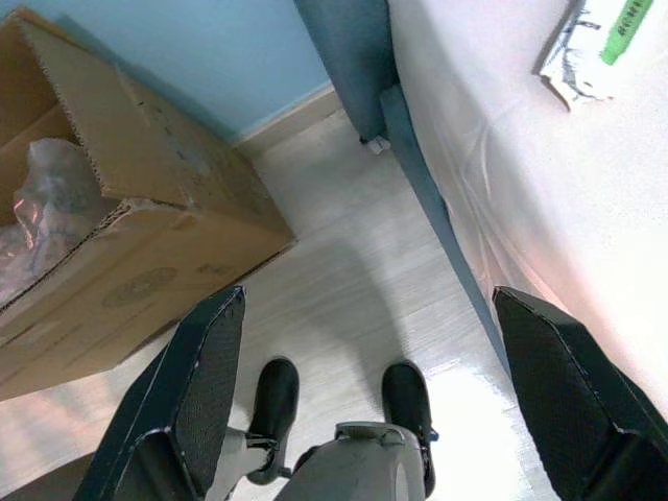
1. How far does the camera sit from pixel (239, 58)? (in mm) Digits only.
521
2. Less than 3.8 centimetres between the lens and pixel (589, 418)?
No.
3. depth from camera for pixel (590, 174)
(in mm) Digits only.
248
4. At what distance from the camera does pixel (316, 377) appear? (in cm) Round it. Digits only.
68
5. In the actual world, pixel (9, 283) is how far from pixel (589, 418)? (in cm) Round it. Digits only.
52
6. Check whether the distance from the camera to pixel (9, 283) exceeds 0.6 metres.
No.
